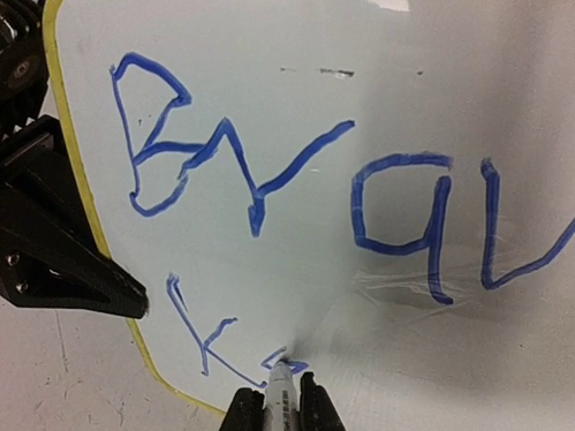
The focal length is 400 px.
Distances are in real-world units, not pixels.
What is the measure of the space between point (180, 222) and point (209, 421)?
15.9cm

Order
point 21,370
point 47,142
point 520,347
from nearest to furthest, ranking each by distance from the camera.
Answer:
point 520,347
point 47,142
point 21,370

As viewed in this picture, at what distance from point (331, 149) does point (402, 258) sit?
0.03 metres

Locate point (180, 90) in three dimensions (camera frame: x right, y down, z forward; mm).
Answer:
(-27, -31, 94)

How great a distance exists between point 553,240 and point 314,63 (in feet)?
0.22

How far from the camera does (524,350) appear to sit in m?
0.10

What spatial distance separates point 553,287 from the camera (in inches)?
3.32

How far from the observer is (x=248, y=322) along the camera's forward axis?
136mm

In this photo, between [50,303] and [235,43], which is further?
[50,303]

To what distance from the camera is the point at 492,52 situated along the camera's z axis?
0.06 metres

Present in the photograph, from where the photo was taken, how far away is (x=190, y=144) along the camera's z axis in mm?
102

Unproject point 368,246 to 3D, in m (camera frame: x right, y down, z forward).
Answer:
(0.020, 0.008, 0.099)

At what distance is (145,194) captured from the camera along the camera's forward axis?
120 mm

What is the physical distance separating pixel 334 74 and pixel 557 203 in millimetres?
56

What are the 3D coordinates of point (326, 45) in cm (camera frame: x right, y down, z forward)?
(0.8, -3.4, 7.5)

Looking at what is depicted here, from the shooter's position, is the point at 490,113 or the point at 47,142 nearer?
the point at 490,113

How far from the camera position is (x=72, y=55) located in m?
0.10

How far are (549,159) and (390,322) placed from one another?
0.210 ft

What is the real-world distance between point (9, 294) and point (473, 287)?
0.637 feet

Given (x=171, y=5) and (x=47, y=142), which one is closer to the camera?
(x=171, y=5)

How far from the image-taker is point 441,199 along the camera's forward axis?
8.4cm

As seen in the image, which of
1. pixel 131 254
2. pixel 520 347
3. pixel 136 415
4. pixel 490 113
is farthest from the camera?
pixel 136 415

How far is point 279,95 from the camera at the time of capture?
8.5cm
